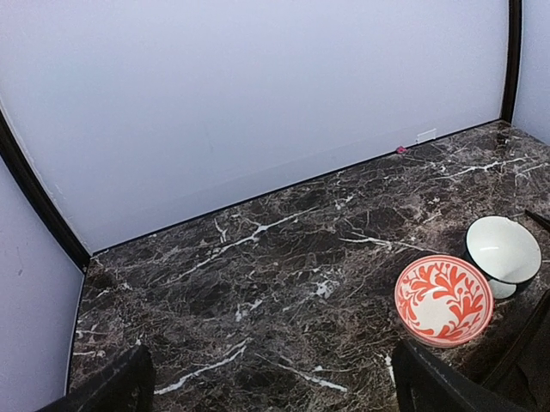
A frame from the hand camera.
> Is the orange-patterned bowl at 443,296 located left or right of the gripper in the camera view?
right
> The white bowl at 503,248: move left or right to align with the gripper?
left
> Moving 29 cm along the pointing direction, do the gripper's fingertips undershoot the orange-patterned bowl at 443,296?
no
